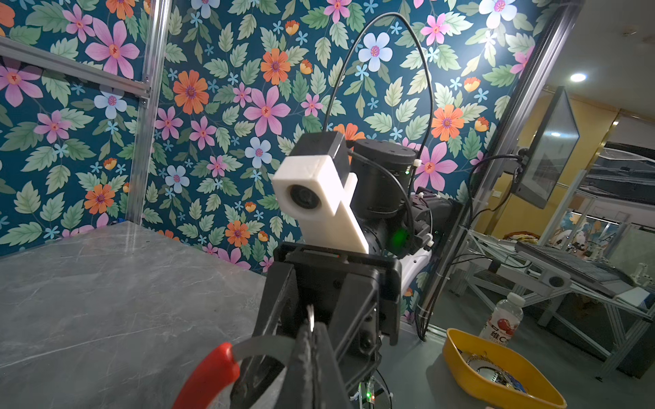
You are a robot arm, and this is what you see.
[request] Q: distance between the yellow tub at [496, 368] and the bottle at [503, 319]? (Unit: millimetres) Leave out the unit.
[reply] 138
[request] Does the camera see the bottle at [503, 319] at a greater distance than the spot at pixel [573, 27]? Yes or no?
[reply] yes
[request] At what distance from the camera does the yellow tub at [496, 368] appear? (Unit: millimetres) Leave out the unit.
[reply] 623
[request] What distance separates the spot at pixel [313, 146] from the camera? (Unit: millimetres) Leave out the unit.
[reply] 131
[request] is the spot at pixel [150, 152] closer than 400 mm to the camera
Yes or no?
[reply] no
